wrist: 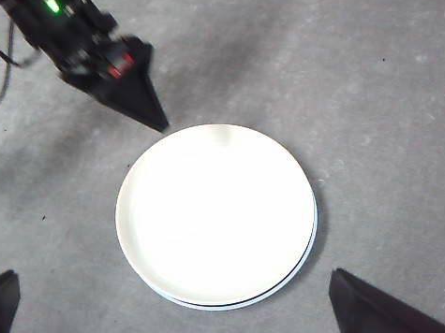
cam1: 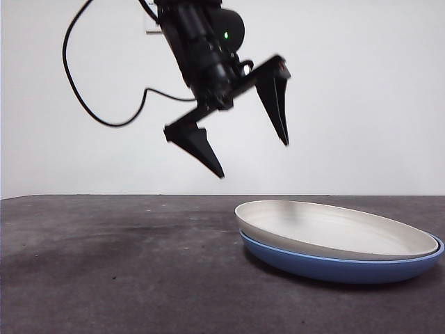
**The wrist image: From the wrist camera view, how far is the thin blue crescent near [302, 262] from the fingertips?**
roughly 30.5 cm

